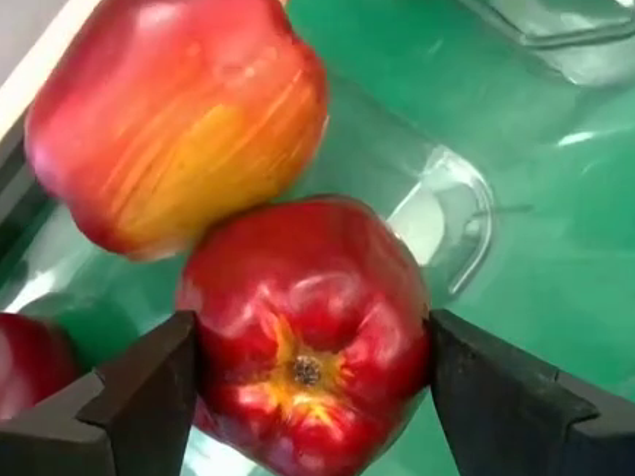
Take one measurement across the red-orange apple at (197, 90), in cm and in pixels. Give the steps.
True size ≈ 7.3 cm
Endpoints: (52, 192), (290, 26)
Size in pixels = √((290 − 52)² + (192 − 26)²) = 290 px
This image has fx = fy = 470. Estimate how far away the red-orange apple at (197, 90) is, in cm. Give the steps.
Depth = focal length × true size ÷ size in pixels = 470 × 7.3 ÷ 290 = 11.8 cm
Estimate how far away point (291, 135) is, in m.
0.119
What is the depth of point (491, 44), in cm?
17.6
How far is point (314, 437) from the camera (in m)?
0.092
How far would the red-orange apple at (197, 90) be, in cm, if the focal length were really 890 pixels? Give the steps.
Depth = focal length × true size ÷ size in pixels = 890 × 7.3 ÷ 290 = 22.4 cm
